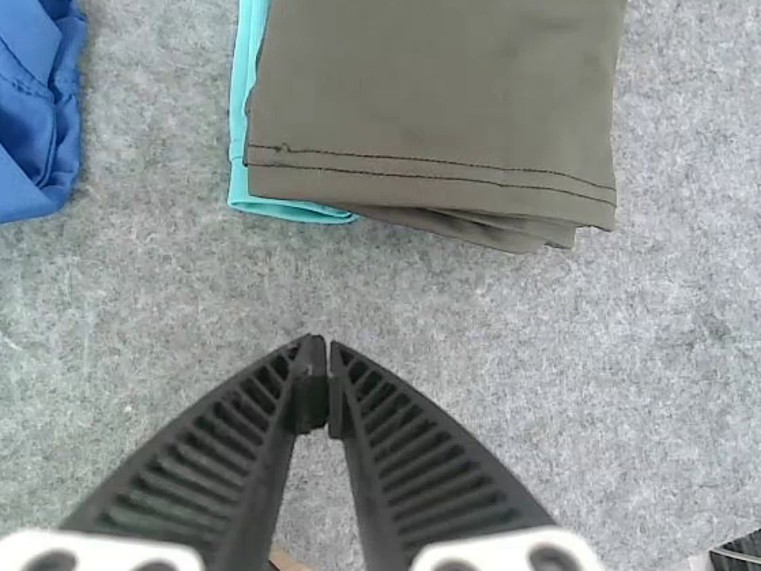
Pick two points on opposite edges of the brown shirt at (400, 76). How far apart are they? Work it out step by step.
Real size ≈ 16.1 cm
Opposite edges: (233, 64), (613, 93)
Apparent size = √((613 - 233)² + (93 - 64)²) = 381 px
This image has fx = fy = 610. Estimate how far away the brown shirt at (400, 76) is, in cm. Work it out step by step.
Distance from the camera = focal length × real size / apparent size = 610 × 16.1 / 381 = 25.8 cm
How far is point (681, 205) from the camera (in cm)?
31.4
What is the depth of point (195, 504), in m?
0.08
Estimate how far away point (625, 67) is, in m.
0.31
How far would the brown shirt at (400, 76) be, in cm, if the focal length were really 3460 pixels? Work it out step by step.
Distance from the camera = focal length × real size / apparent size = 3460 × 16.1 / 381 = 146.2 cm
